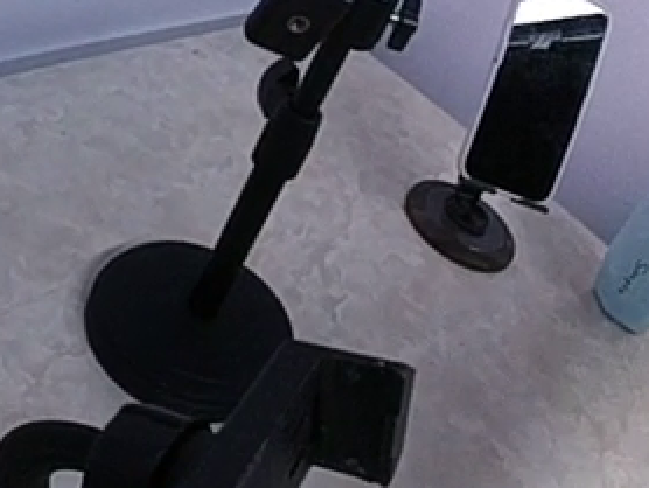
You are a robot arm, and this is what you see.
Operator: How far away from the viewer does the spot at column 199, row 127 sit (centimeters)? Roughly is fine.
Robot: 58 cm
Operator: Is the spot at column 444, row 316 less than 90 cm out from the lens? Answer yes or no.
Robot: Yes
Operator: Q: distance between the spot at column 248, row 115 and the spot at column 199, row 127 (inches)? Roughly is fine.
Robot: 2 in
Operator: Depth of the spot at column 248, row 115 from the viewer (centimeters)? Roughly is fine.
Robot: 61 cm
